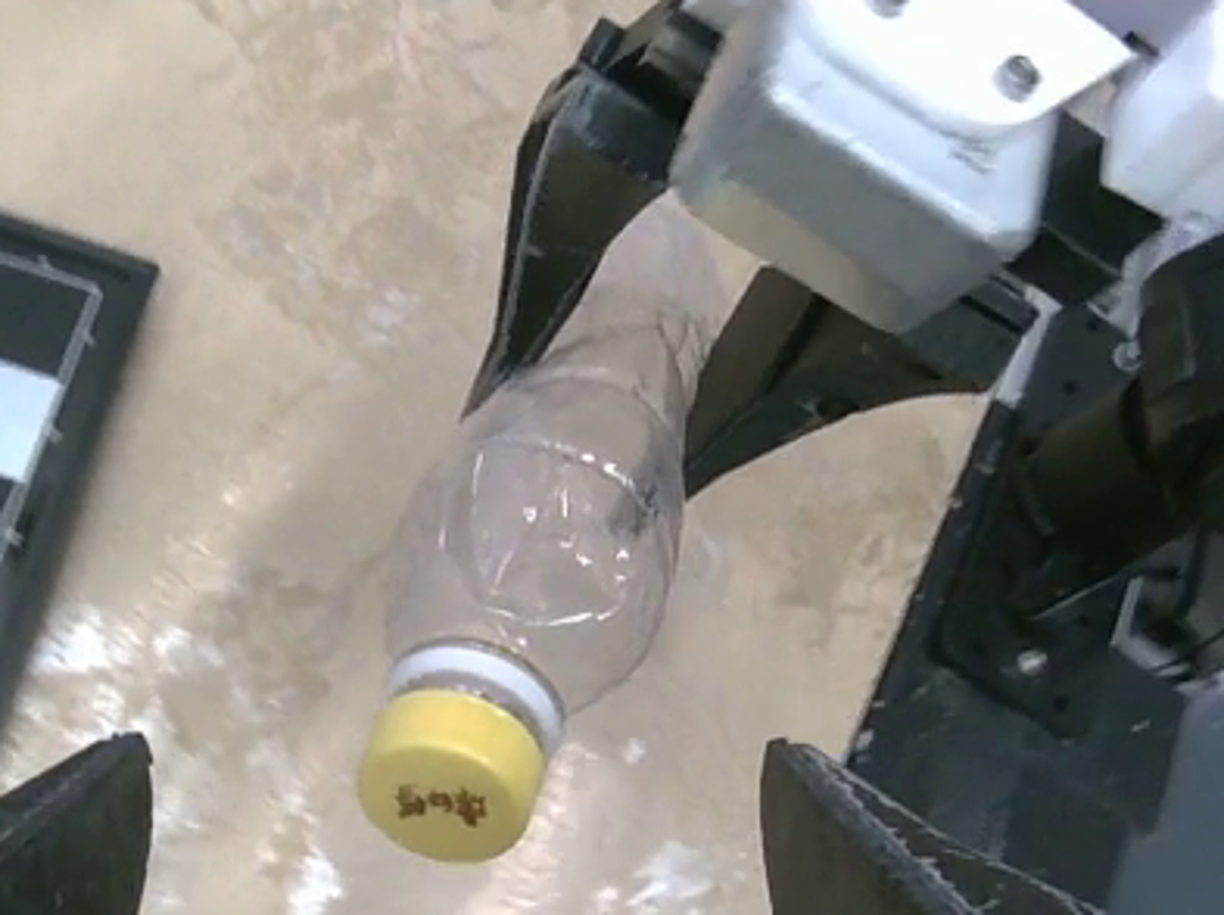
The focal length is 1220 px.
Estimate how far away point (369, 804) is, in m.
0.202
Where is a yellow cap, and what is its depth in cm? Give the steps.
Location: (453, 770)
Opposite edges: (369, 749), (535, 804)
Apparent span = sqrt((535 - 369)^2 + (804 - 749)^2) = 175 px
Physical span: about 2.8 cm
Depth = focal length * physical span / apparent span = 1220 * 2.8 / 175 = 19.5 cm
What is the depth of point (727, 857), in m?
0.411
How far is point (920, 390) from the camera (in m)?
0.232
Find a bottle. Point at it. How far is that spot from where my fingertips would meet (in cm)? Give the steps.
Where the fingertips would meet: at (451, 764), depth: about 14.8 cm
Bottle: at (537, 555), depth: about 21.9 cm
Ahead = object depth - fingertip depth = 21.9 - 14.8 = 7.1 cm
Right of the fingertips: about 1.2 cm
Down from the fingertips: about -2.6 cm
Distance = sqrt(ahead^2 + right^2 + down^2) = sqrt(7.1^2 + 1.2^2 + (-2.6)^2) = 7.7 cm
